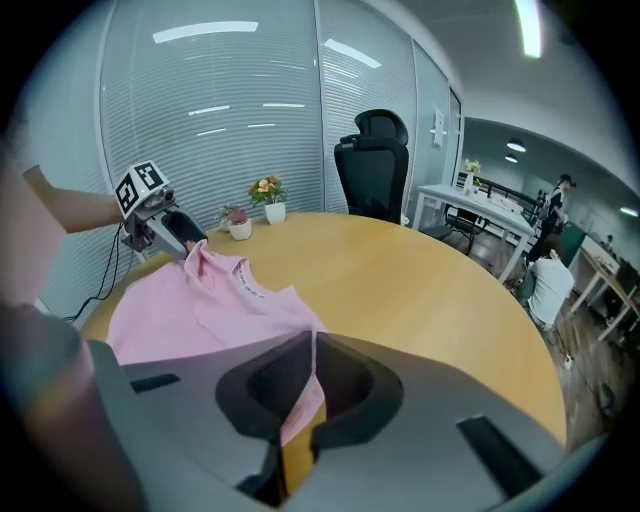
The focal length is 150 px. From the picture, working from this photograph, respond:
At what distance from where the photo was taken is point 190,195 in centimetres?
55.0

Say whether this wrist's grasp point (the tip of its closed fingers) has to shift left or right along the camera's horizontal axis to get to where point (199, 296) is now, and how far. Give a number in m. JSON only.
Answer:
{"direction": "left", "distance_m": 0.180}

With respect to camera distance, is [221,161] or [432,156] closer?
[221,161]

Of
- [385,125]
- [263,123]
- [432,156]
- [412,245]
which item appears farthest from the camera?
[432,156]

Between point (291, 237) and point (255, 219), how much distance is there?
23.8 centimetres

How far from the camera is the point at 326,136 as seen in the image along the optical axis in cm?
71.6

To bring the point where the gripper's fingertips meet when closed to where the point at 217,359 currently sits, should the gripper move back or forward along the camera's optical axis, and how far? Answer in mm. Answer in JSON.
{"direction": "back", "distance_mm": 52}

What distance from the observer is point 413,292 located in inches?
8.40

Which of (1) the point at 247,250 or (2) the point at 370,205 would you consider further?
(2) the point at 370,205

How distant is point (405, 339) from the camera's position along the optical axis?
6.06 inches

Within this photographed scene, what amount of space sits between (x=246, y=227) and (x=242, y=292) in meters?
0.227

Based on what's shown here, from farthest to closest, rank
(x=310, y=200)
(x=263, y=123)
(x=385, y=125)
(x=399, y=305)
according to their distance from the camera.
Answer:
(x=310, y=200), (x=263, y=123), (x=385, y=125), (x=399, y=305)

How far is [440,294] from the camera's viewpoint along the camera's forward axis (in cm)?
20.3

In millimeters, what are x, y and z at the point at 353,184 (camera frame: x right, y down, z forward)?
(202, -414, 779)

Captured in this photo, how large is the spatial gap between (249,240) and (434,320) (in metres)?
0.431

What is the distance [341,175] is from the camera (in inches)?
32.04

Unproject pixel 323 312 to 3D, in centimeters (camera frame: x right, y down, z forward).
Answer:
(0.8, 7.3, 19.7)

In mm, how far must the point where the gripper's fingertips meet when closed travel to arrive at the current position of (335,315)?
93

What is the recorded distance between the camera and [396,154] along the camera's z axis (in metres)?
0.416

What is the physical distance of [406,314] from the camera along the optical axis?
0.600ft

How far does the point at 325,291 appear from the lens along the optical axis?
0.748 ft

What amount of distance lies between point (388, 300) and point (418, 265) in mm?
125

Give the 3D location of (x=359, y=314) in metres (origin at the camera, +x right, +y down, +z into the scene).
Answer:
(0.056, 0.074, 0.190)

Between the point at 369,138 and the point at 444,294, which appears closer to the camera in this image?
the point at 444,294

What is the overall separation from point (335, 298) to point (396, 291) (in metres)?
0.098

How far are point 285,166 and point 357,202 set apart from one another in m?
0.451

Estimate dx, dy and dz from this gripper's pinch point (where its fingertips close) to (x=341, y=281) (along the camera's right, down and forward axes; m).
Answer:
(0.047, -0.015, 0.138)
